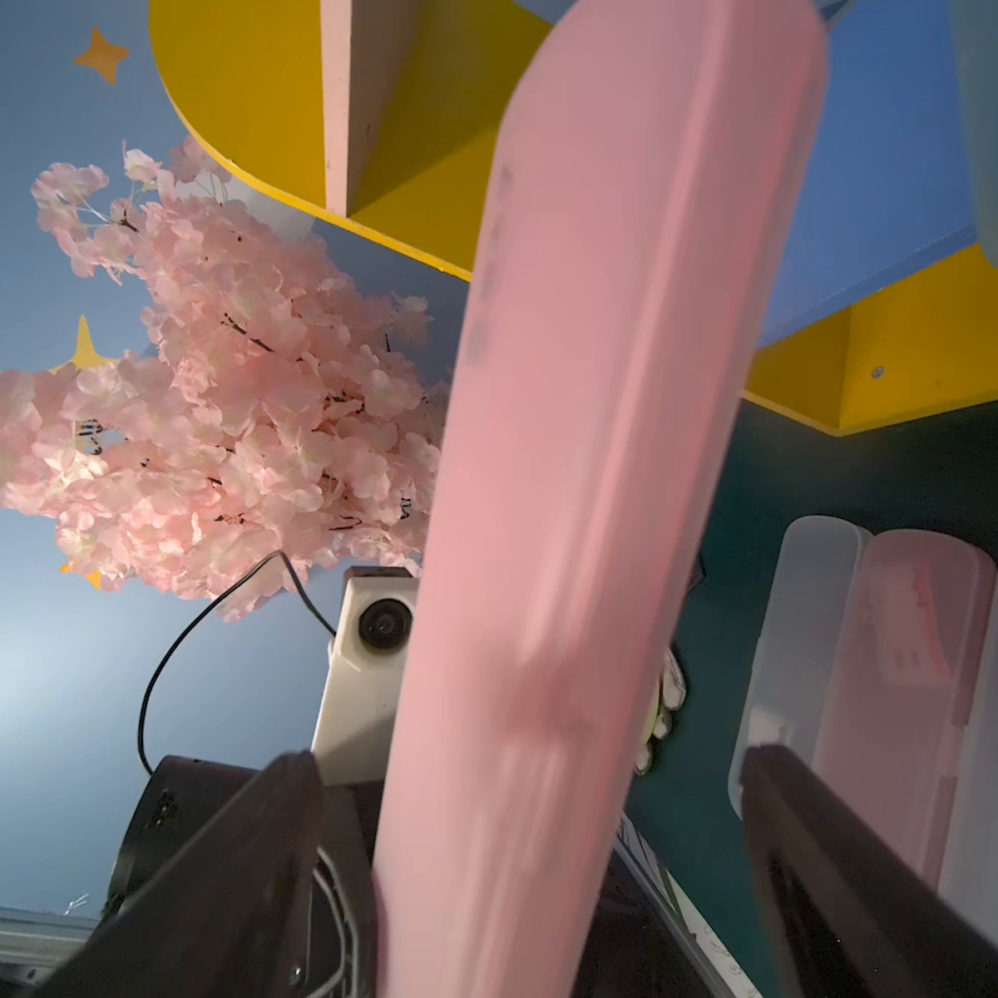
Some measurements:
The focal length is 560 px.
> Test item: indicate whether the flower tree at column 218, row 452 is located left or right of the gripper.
For the flower tree at column 218, row 452, it's left.
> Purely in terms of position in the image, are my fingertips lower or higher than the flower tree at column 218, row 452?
In the image, the fingertips appear lower than the flower tree at column 218, row 452.
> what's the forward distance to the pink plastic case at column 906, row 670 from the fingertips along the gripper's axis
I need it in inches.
Looks like 7.4 inches.
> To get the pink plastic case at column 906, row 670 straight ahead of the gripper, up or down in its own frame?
The gripper should go down.
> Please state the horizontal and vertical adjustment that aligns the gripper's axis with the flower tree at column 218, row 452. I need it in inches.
Go 8.6 inches left and 3.2 inches down.
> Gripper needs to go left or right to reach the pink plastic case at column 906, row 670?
That's right.
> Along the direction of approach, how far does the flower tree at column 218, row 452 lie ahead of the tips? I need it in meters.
Roughly 0.302 meters ahead of the tips.
